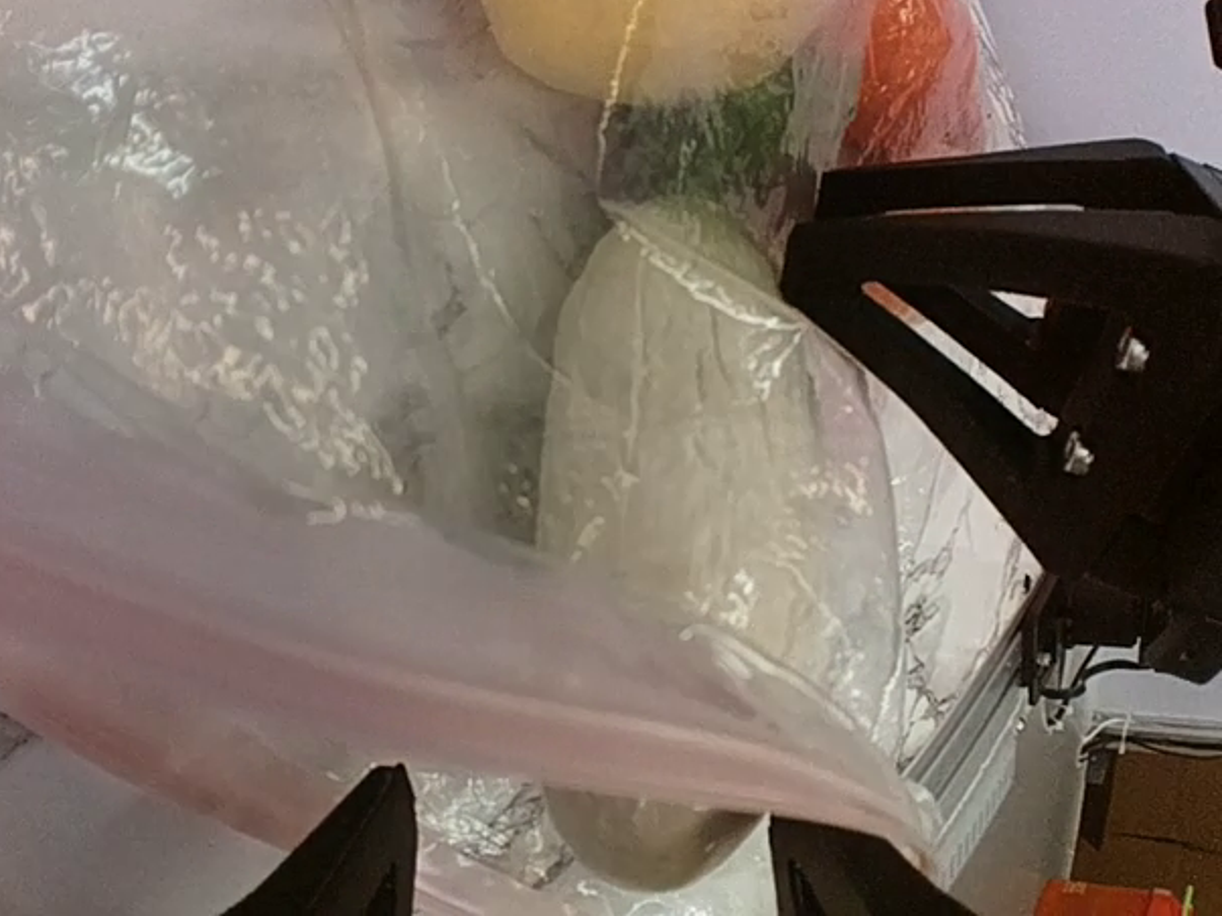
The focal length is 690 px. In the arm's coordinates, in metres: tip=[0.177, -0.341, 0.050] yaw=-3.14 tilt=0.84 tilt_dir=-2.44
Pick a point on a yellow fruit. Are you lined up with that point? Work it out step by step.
Yellow fruit: at (625, 23)
Where the gripper would land if lowered vertically: (465, 735)
Error right in the picture ≈ 0.005 m
Error up in the picture ≈ 0.124 m
Picture right, in the arm's axes = (cos(yaw), sin(yaw)) = (cos(-3.14), sin(-3.14)) = (-1.000, -0.002)
Picture up, in the arm's axes = (-sin(yaw), cos(yaw)) = (0.002, -1.000)
Move = error right * picture right + error up * picture up = 0.005 * (-1.000, -0.002) + 0.124 * (0.002, -1.000) = (-0.005, -0.124) m
Target = tip + move = (0.177, -0.341) + (-0.005, -0.124) = (0.172, -0.465) m
Length of the move = sqrt((-0.005)^2 + (-0.124)^2) = 0.124 m
Lined up (within 0.02 m)? 0.124 >= 0.02, so no
